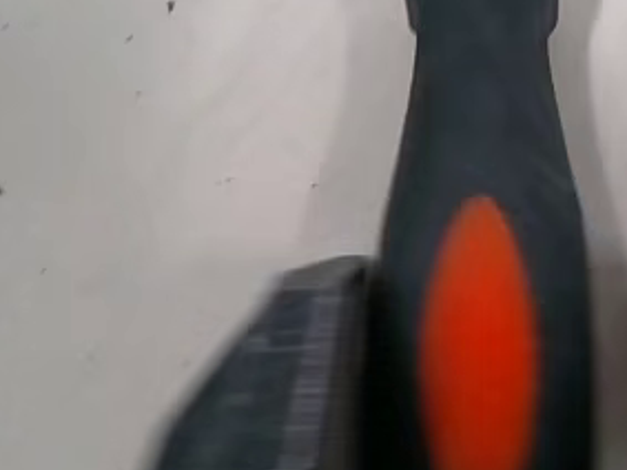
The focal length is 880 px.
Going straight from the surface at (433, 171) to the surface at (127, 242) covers 4.4 cm.
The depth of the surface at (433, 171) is 10.6 cm.
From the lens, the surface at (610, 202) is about 11.3 cm away.
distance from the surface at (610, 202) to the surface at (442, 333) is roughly 3.5 cm
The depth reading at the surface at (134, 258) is 12.2 cm.
